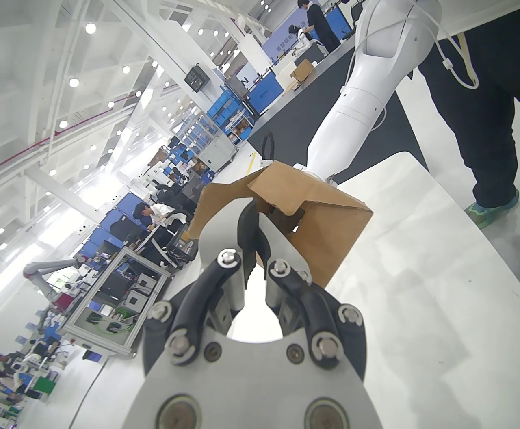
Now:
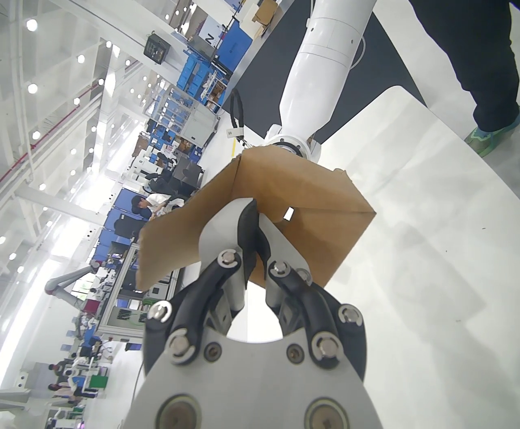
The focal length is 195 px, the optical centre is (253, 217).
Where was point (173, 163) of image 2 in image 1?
[184, 180]
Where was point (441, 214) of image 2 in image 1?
[435, 264]
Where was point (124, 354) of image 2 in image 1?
[79, 362]
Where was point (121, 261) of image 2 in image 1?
[107, 261]
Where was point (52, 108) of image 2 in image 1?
[86, 104]
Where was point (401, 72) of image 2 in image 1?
[411, 142]
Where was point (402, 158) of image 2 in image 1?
[404, 212]
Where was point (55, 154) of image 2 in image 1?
[75, 146]
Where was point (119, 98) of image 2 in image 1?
[151, 112]
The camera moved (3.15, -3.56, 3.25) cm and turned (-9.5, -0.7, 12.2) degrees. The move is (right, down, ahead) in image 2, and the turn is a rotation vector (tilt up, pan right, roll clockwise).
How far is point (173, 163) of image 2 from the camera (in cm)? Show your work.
In image 1: (184, 180)
Lens distortion: small
Corrected for the turn = (184, 180) rotated by (9.5, 0.7, -12.2) degrees = (174, 162)
Parallax in x = 174 - 173 = 1 px, too small to triangulate
Depth by eye ≈ 475.6 cm
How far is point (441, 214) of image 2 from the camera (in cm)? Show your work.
In image 1: (435, 264)
Lens distortion: too large to triangulate
Depth by eye ≈ 28.5 cm
